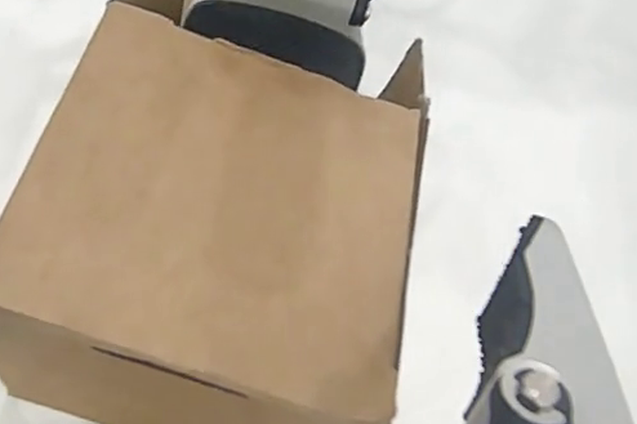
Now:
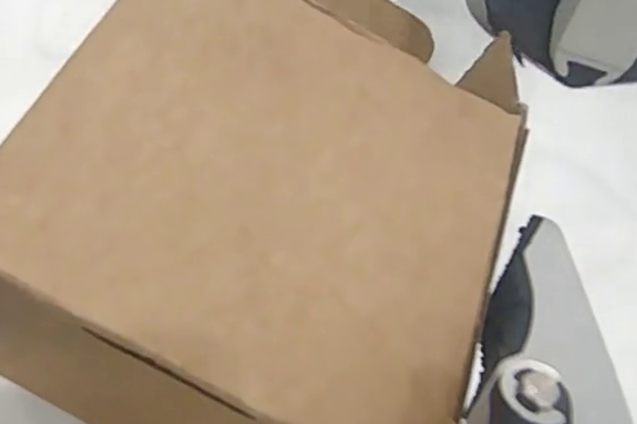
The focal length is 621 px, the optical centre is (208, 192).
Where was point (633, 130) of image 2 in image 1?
[623, 144]
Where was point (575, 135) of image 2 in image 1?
[564, 149]
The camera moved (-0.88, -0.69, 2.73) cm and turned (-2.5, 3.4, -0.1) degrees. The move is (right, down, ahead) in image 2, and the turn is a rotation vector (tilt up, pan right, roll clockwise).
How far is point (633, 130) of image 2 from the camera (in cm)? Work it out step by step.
Match in image 1: (623, 144)
Lens distortion: too large to triangulate
Estimated depth ≈ 25.5 cm
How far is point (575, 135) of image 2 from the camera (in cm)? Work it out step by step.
Match in image 1: (564, 149)
Lens distortion: too large to triangulate
Estimated depth ≈ 24.3 cm
